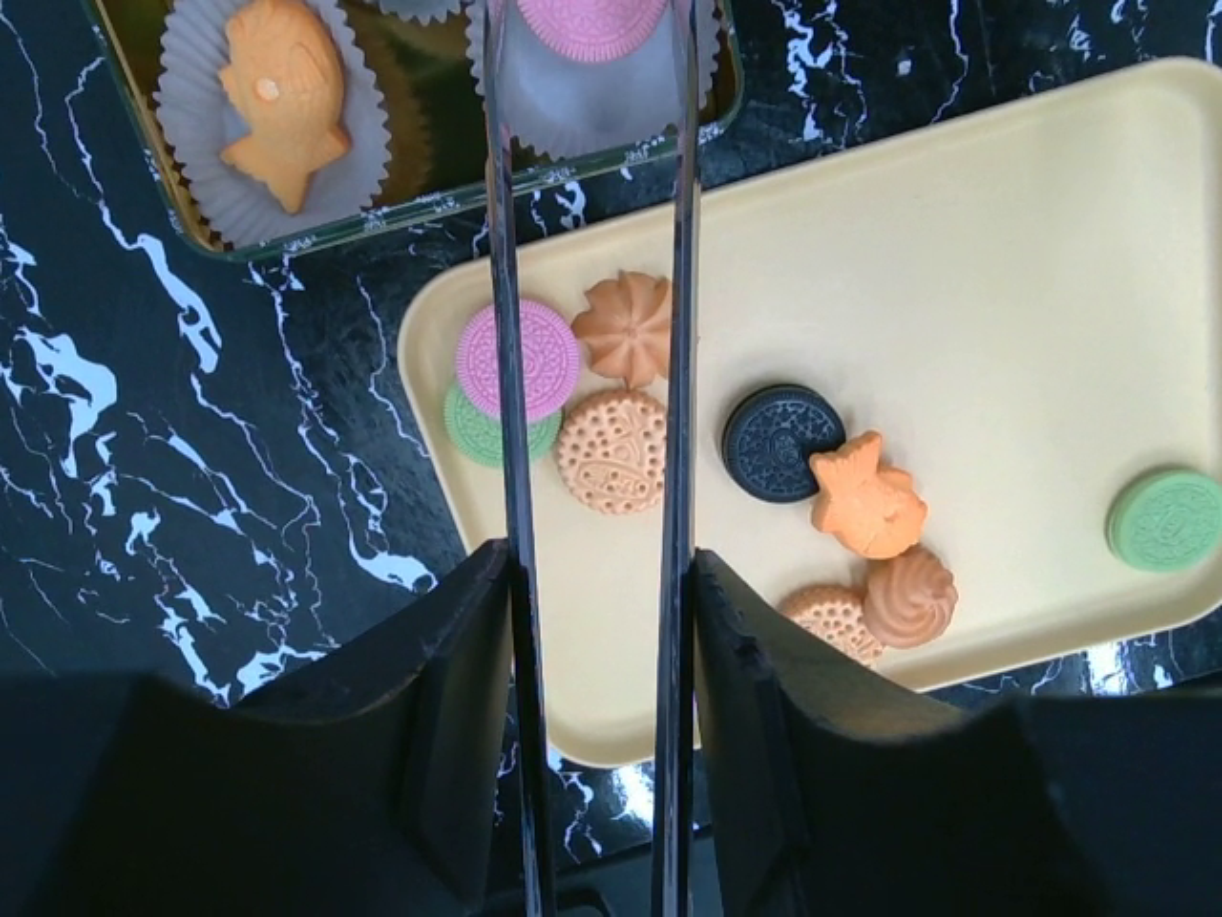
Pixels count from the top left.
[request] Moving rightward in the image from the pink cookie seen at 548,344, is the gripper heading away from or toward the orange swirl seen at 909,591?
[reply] toward
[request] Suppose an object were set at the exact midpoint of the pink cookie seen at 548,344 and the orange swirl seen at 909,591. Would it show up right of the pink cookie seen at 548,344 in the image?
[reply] yes
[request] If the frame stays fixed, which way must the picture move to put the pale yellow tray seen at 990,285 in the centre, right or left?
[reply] left
